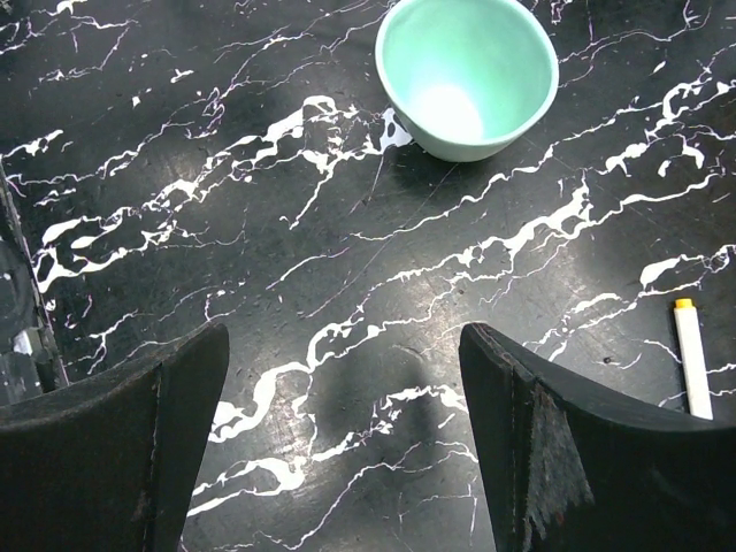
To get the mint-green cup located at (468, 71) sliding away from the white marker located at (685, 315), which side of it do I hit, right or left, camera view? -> right
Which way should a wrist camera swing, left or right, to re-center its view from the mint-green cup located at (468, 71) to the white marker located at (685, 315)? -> right
